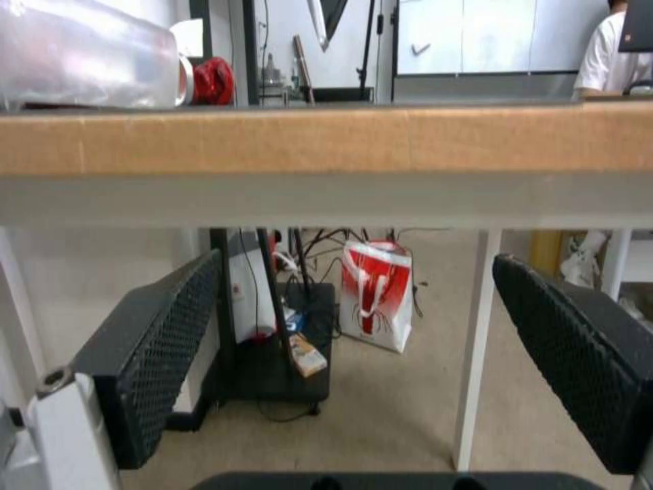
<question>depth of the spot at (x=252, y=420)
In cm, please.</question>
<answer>109</answer>
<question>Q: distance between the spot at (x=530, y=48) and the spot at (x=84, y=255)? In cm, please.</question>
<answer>277</answer>
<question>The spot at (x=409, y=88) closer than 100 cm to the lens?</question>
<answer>No.</answer>
